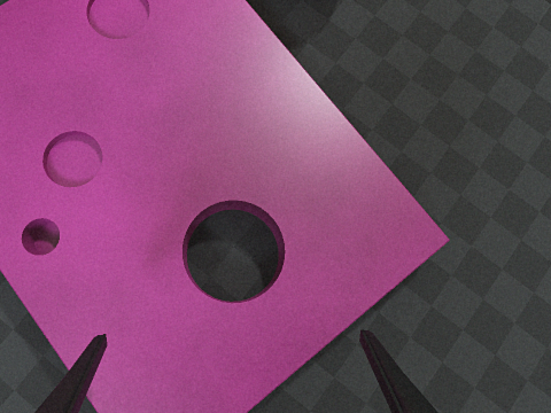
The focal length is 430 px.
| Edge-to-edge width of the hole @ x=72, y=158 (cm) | 2 |
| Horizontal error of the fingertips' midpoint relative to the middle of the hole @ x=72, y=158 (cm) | 9 |
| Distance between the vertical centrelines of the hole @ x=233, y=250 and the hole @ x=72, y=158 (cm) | 7 |
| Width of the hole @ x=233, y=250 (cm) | 4 |
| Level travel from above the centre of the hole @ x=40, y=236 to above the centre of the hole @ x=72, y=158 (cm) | 3 |
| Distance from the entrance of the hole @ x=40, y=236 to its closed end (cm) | 1 |
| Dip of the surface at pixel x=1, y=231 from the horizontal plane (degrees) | 0 |
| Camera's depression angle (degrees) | 77 |
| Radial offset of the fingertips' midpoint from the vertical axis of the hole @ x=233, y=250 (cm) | 3 |
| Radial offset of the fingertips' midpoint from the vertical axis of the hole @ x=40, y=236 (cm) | 8 |
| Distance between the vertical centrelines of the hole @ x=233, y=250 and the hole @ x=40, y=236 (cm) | 7 |
